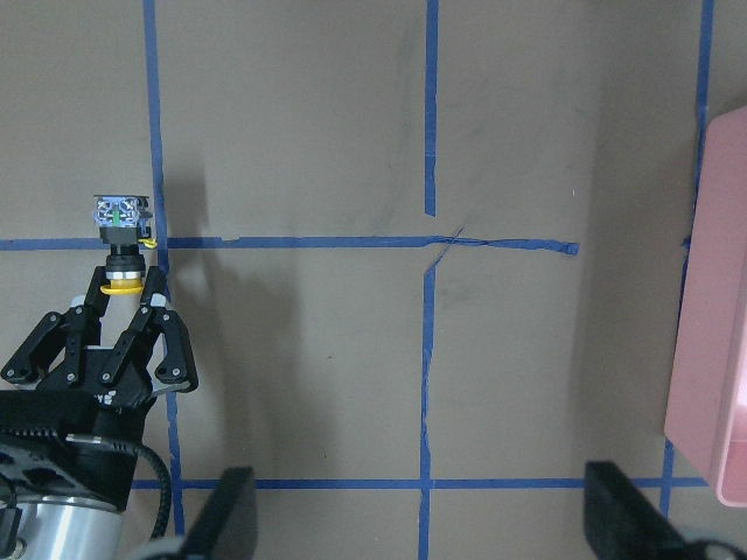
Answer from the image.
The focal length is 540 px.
1. How far to the left or right of where the gripper is pointing is the pink bin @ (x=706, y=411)?
It's 25.6 cm to the right.
2. How far away along the pointing direction is the pink bin from the gripper fingertips?
Around 27.7 cm to go.
